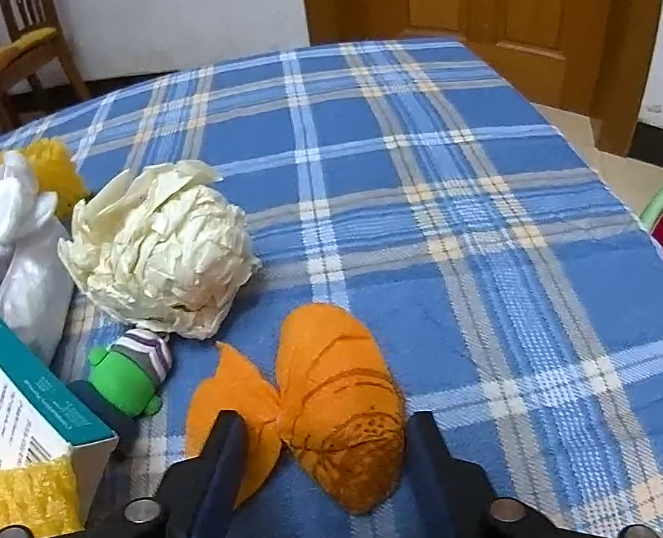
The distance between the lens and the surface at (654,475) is 10.4cm.
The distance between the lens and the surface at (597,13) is 103.3cm.
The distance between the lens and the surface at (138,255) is 13.1cm.
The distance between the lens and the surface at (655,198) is 22.4cm.
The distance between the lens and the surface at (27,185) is 15.2cm.
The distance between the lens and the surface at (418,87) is 28.1cm.
